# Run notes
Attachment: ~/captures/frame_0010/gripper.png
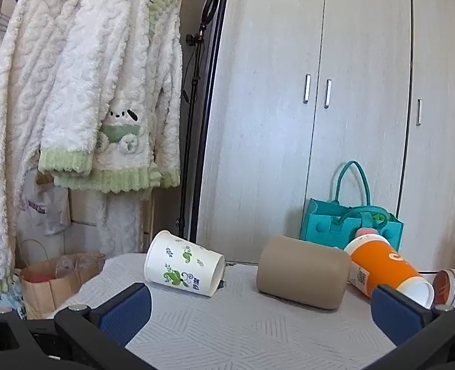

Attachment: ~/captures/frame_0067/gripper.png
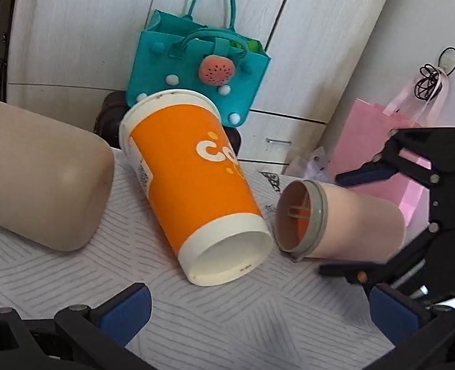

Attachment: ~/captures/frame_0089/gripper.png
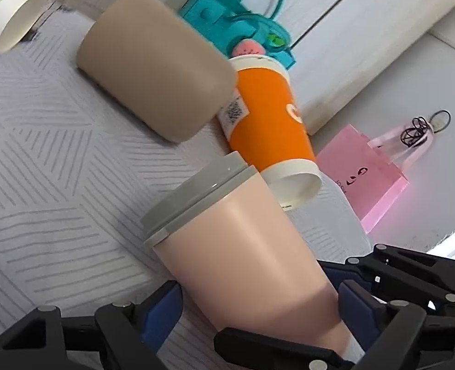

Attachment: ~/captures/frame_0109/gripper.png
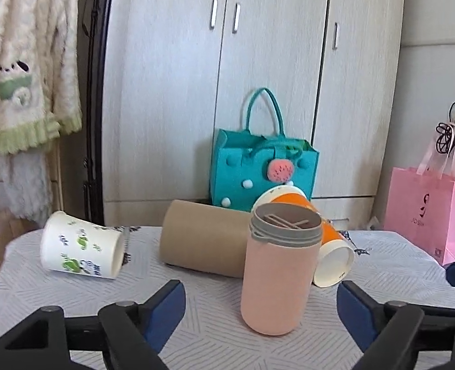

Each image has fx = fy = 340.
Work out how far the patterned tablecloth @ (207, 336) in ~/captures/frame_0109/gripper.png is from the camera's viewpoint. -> 28.2cm.
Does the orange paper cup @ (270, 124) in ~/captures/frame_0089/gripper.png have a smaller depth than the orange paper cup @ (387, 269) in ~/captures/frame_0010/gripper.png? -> Yes.
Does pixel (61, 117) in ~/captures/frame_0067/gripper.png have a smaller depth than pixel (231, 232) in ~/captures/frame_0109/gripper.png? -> No.
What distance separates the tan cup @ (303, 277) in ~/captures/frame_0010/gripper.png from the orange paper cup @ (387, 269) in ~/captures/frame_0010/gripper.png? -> 11.1cm.
